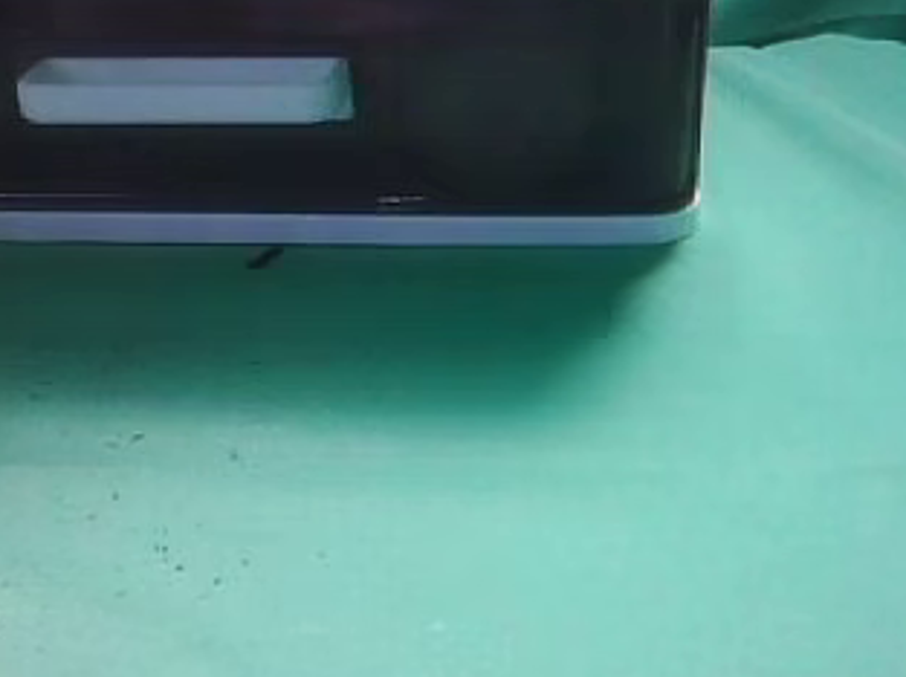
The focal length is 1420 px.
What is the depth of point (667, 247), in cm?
50.1
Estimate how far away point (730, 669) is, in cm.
33.5
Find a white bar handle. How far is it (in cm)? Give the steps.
Position in the image: (65, 91)
Edge pixels: (18, 92), (351, 92)
Span in the image = 351 - 18 = 333 px
Physical span ≈ 9.7 cm
Distance = focal length × physical span / span in the image = 1420 × 9.7 / 333 = 41.4 cm
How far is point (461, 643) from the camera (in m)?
0.340
